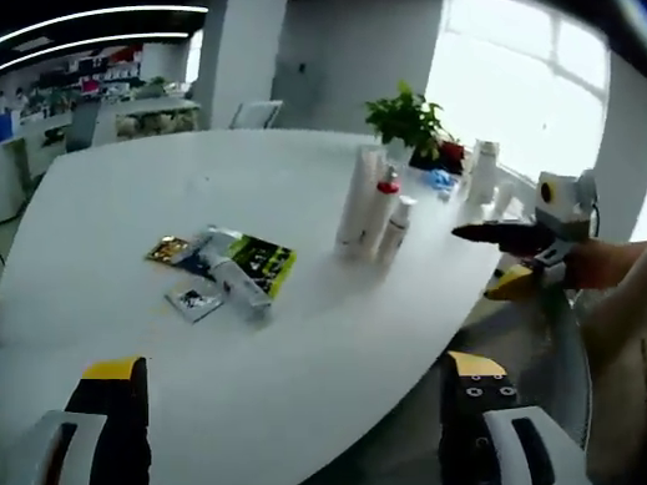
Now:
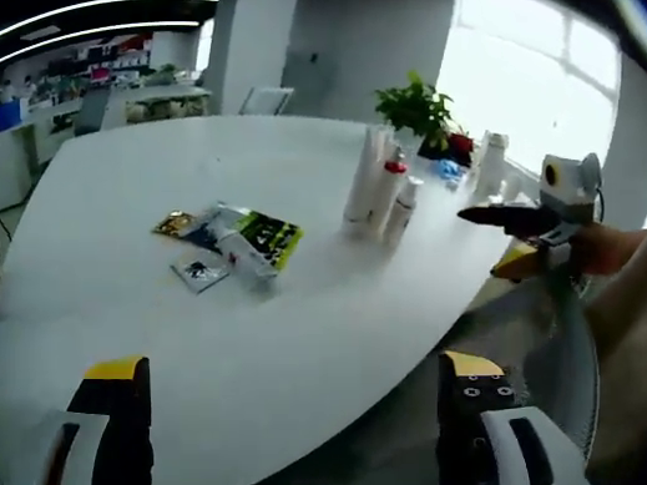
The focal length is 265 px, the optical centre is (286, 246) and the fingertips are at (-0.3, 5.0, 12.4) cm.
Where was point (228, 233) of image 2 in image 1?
[221, 261]
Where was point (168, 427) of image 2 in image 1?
[170, 453]
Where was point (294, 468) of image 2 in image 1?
out of view
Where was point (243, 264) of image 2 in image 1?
[238, 293]
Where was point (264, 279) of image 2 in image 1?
[259, 309]
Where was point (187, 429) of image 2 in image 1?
[188, 454]
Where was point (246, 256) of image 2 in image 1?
[240, 285]
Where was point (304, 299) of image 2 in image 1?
[301, 325]
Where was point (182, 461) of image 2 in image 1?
[185, 482]
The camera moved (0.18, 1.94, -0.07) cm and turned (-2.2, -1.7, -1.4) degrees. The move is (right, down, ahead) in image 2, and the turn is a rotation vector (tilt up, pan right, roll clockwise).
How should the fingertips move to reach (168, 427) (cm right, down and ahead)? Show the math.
Same point in image 1: (170, 453)
Lens distortion: too large to triangulate
Estimated depth ≈ 16.4 cm
Right of the camera ≈ -9.7 cm
Down from the camera ≈ 14.9 cm
From the fingertips = (right, down, depth) - fingertips = (-9.7, 14.9, 16.4) - (-0.3, 5.0, 12.4) = (-9.4, 9.9, 4.0) cm
Would the fingertips close on that exact spot? no
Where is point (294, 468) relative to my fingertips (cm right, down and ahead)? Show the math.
Same point in image 1: out of view, so can't triangulate
Estimated depth ≈ 15.5 cm
Right of the camera ≈ 0.7 cm
Down from the camera ≈ 17.6 cm
From the fingertips = (right, down, depth) - fingertips = (0.7, 17.6, 15.5) - (-0.3, 5.0, 12.4) = (1.0, 12.6, 3.1) cm
Would the fingertips close on that exact spot? no
